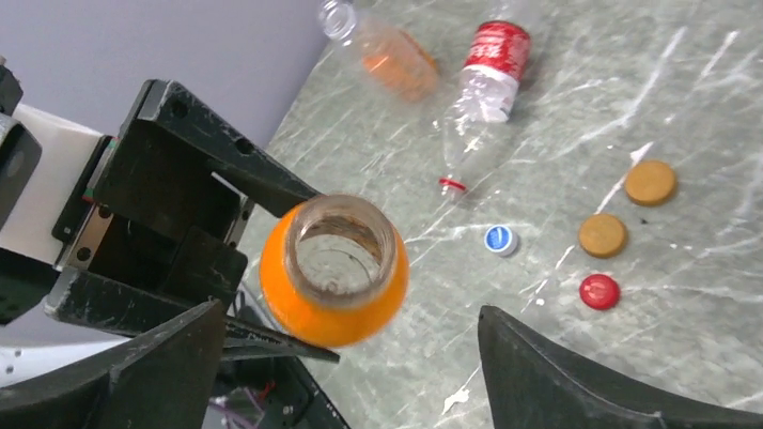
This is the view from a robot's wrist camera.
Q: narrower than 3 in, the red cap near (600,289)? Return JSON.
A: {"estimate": true}
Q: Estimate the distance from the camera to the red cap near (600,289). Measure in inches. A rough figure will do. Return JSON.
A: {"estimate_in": 16}
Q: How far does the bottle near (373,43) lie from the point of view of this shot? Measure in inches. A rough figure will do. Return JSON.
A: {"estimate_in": 17}
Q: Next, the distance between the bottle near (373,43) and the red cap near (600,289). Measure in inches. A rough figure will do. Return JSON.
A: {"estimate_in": 12}
